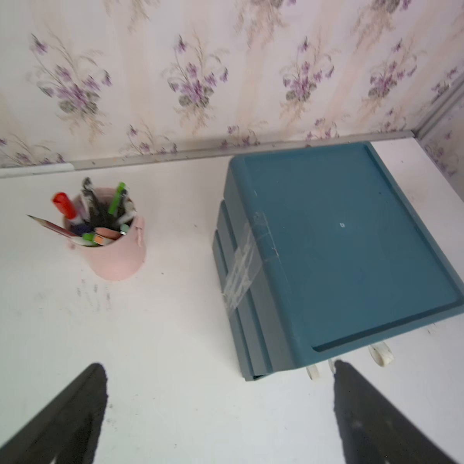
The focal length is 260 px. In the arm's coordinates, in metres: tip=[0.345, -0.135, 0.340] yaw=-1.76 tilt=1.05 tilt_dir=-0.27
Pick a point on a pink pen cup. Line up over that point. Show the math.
Pink pen cup: pixel (116, 254)
Spot straight below the gripper: (195, 399)
Offset right in the image ≈ -0.122 m
Offset up in the image ≈ 0.161 m
Image right, in the arm's axes = (cos(yaw), sin(yaw)) = (cos(-1.76), sin(-1.76)) = (-0.188, -0.982)
Image up, in the arm's axes = (-sin(yaw), cos(yaw)) = (0.982, -0.188)
Move = offset right × image right + offset up × image up = -0.122 × (-0.188, -0.982) + 0.161 × (0.982, -0.188) = (0.181, 0.090) m
Goal = tip + move = (0.345, -0.135) + (0.181, 0.090) = (0.526, -0.045) m
Distance to move = √(0.181² + 0.090²) = 0.202 m
Lined up to begin with (within 0.02 m)? 0.202 ≥ 0.02, so no
